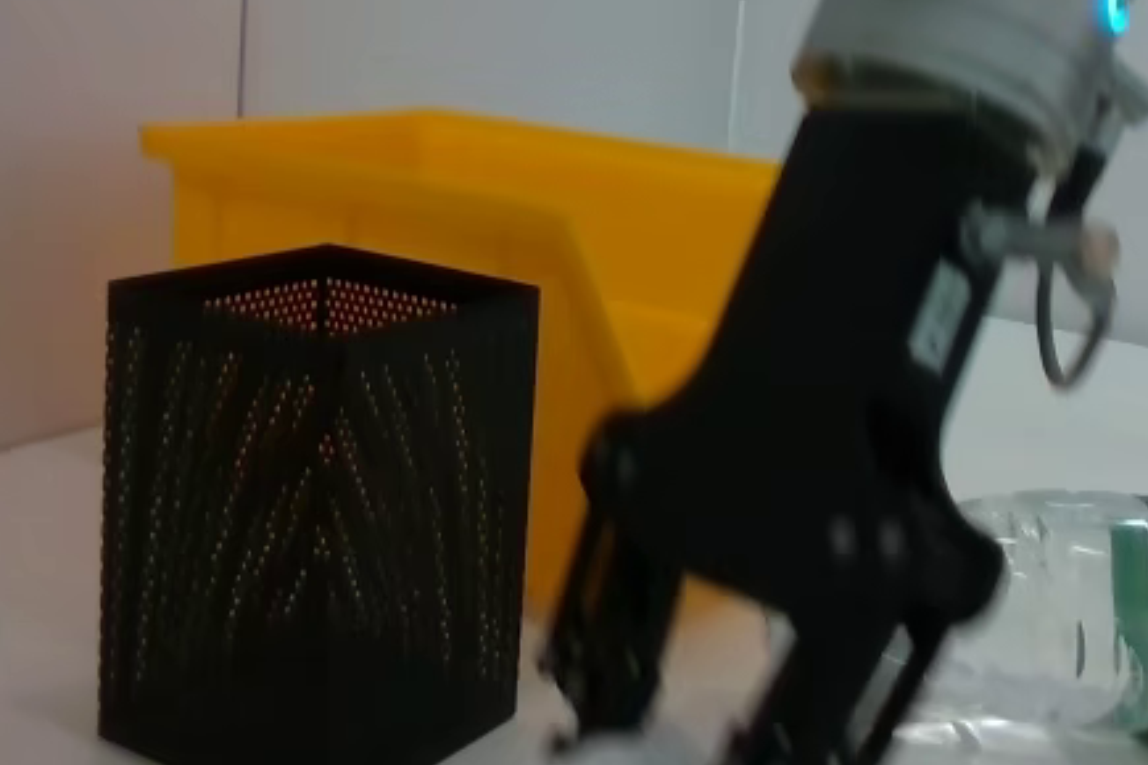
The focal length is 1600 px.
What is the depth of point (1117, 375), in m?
0.79
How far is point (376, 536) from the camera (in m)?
0.35
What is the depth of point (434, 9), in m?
0.73
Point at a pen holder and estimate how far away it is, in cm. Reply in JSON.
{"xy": [320, 499], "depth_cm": 33.3}
